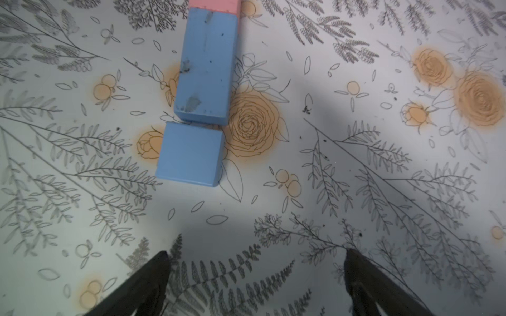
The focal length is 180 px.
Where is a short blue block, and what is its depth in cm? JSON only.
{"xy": [190, 153], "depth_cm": 9.6}
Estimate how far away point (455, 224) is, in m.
0.120
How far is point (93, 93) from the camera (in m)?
0.110
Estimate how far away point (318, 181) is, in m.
0.116
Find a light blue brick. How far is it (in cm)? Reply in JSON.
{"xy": [205, 63], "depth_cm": 10.3}
